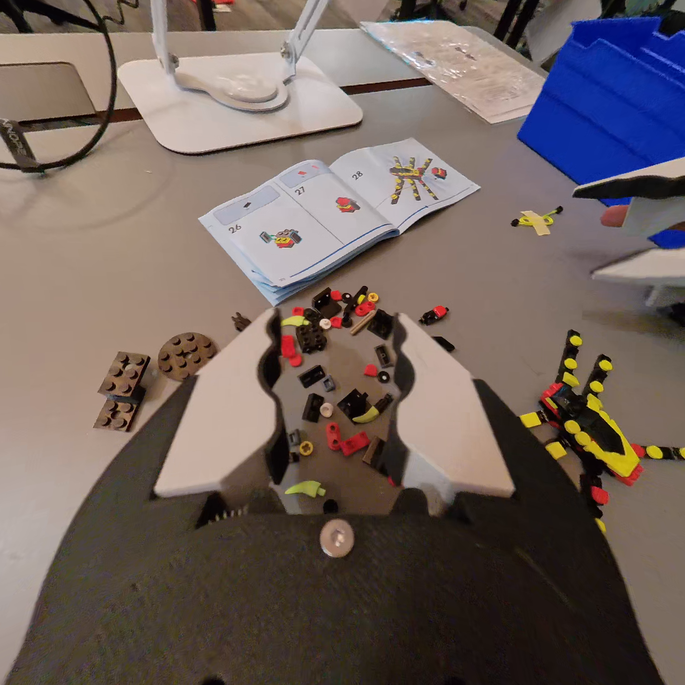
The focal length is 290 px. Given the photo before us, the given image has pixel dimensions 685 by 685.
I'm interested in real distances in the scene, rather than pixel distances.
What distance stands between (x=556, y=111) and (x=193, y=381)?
1.539 feet

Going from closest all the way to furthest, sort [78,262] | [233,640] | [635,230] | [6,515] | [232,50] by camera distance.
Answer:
[233,640]
[6,515]
[78,262]
[635,230]
[232,50]

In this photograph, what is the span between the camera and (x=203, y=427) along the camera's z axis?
0.075m

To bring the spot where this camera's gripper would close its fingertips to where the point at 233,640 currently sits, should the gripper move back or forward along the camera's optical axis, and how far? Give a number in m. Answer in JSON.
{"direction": "back", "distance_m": 0.113}

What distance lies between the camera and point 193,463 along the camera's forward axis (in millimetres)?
66

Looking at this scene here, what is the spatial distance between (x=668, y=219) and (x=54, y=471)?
41.9 cm

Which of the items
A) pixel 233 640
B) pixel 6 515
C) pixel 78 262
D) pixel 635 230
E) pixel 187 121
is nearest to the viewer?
pixel 233 640

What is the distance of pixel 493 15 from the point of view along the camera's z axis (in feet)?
9.738

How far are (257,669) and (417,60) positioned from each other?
62.9 cm

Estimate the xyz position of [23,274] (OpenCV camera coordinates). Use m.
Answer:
(-0.204, -0.043, 0.183)

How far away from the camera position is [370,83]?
38.2 centimetres

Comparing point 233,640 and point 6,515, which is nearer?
point 233,640

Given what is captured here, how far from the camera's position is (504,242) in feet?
0.906

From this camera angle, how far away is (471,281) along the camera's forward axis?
0.808 ft

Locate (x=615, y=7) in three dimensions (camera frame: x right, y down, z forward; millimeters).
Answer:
(2420, -2967, 2546)

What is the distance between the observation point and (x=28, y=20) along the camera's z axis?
1.537m

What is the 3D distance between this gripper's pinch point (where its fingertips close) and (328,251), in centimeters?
8.3

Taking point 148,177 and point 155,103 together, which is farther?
point 155,103

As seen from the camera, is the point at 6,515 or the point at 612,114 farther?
the point at 612,114

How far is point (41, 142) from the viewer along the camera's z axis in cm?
23.8

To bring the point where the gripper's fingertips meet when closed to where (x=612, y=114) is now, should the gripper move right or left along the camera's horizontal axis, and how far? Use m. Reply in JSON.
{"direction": "right", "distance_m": 0.276}

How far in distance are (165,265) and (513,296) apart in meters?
0.276

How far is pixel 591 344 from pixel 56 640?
31.4 cm

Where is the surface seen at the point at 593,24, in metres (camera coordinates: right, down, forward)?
(0.264, -0.334, 0.302)

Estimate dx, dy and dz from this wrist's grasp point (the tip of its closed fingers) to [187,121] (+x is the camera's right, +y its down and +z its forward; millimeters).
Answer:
(-149, -198, 123)

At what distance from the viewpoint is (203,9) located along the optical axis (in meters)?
1.304

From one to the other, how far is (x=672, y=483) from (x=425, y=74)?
0.539 meters
